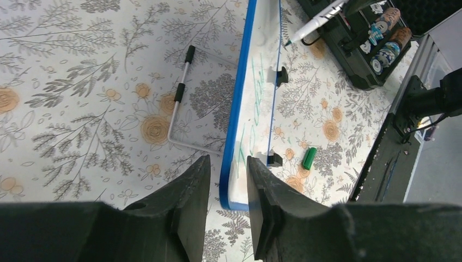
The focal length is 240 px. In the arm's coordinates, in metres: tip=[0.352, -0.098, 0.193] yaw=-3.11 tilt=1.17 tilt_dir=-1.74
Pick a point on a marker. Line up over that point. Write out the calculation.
Marker: pixel (324, 16)
Going straight down, the gripper lands at: (228, 162)
Offset right in the picture ~ 0.091 m
Offset up in the picture ~ 0.137 m
Picture right, in the arm's axes = (cos(yaw), sin(yaw)) = (cos(-3.11), sin(-3.11)) = (-1.000, -0.032)
Picture up, in the arm's axes = (-sin(yaw), cos(yaw)) = (0.032, -1.000)
Move = offset right * picture right + offset up * picture up = 0.091 * (-1.000, -0.032) + 0.137 * (0.032, -1.000) = (-0.087, -0.140) m
Goal = tip + move = (0.352, -0.098) + (-0.087, -0.140) = (0.265, -0.238) m
Distance to move = sqrt((-0.087)**2 + (-0.140)**2) = 0.165 m
Lined up to begin with (within 0.02 m)? 0.165 >= 0.02, so no
